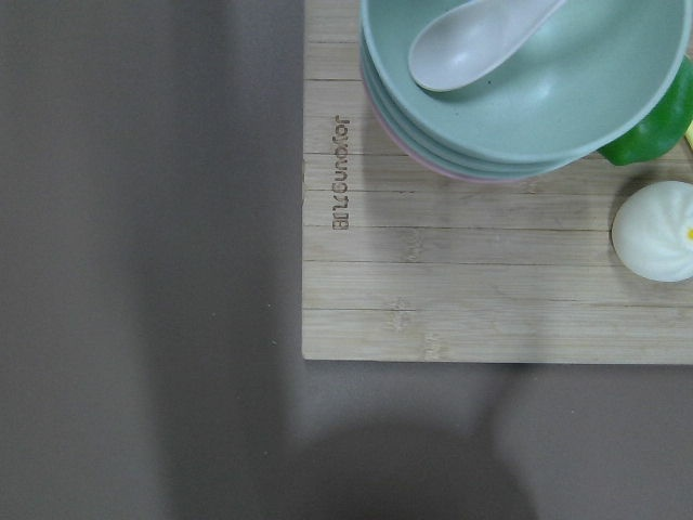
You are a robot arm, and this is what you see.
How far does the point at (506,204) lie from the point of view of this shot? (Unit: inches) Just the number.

12.4

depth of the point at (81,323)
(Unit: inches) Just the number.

13.3

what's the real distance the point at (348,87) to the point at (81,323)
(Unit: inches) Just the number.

9.3

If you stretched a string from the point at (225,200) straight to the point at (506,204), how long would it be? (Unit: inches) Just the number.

7.1

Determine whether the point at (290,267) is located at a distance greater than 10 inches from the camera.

yes

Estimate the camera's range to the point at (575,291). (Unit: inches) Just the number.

12.5

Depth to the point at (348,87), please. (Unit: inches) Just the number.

12.2

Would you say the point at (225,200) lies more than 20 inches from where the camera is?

no

